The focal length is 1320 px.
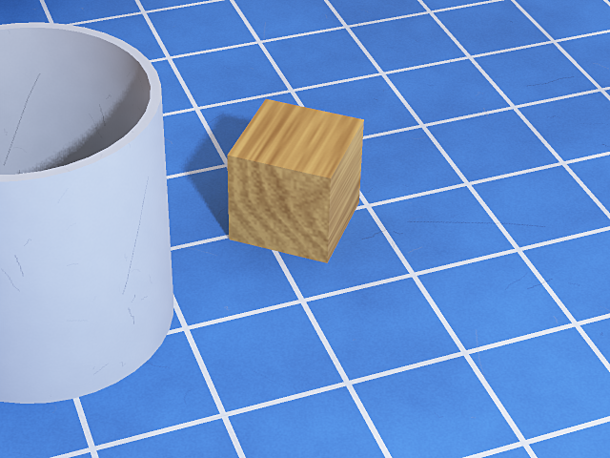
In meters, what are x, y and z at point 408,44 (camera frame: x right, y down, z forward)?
(0.043, -0.077, 0.548)

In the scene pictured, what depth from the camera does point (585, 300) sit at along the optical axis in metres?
0.426

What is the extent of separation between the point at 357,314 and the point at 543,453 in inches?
3.02

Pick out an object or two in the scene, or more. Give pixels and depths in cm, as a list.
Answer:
- block (294,179): 42.1 cm

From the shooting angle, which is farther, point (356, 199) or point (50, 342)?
point (356, 199)

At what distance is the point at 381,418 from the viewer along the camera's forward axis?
0.384m

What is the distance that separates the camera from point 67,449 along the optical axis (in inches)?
14.66

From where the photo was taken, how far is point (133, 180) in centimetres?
35.8

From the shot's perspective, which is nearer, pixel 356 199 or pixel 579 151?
pixel 356 199

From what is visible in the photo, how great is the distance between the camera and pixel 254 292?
0.426m

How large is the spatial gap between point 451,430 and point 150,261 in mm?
100

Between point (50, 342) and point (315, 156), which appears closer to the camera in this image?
point (50, 342)

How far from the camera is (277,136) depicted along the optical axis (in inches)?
17.03

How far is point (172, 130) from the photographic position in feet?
1.627

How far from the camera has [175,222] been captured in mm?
453

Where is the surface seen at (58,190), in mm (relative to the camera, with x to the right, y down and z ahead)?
(-64, -10, 341)

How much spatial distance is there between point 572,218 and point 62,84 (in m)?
0.180

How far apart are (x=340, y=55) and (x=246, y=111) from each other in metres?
0.056
